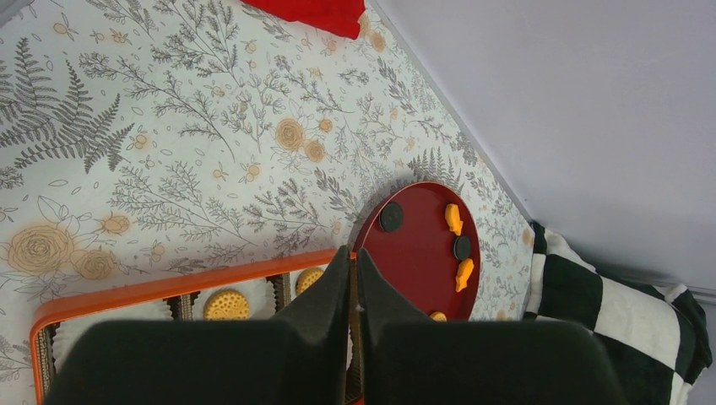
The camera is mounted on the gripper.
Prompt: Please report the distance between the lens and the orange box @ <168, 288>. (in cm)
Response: 32.2

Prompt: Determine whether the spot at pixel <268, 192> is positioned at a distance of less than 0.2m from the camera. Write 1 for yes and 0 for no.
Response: 0

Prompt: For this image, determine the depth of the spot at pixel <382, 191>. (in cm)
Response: 54.9

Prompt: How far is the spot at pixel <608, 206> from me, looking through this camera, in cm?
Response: 71.5

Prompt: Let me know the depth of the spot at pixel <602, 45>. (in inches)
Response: 17.6

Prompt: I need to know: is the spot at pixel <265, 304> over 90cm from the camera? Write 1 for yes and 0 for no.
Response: 0

